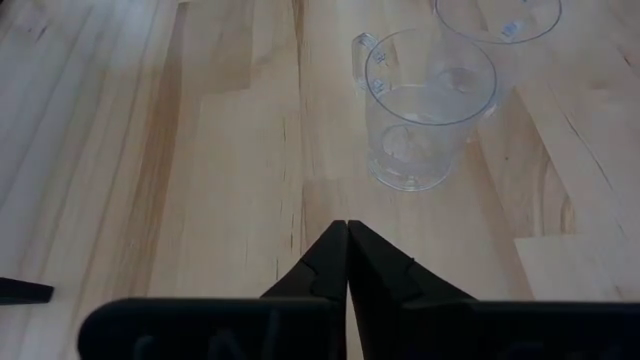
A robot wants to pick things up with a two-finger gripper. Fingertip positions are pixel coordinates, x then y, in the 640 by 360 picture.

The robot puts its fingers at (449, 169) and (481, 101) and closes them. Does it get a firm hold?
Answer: Yes

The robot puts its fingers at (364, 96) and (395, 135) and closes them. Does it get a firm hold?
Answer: No

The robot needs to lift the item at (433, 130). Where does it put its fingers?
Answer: [[380, 148], [405, 112]]

